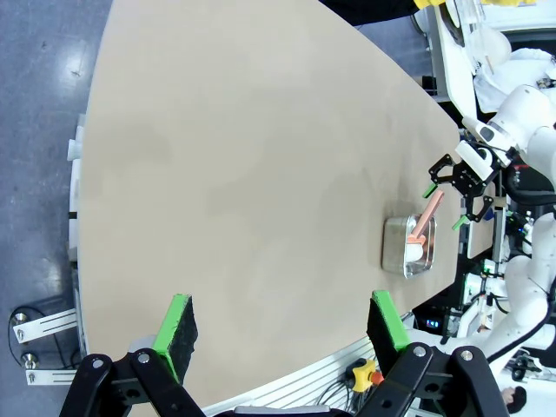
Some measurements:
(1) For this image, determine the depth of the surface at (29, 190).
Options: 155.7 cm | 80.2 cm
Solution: 80.2 cm
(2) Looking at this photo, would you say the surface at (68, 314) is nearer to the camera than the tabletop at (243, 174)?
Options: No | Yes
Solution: No
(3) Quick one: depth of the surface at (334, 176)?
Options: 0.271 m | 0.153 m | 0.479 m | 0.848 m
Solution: 0.479 m
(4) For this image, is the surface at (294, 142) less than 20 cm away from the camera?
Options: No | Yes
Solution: No
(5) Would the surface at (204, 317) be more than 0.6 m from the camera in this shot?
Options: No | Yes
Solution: No
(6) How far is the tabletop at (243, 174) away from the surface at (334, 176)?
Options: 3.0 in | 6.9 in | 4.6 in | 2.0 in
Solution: 6.9 in
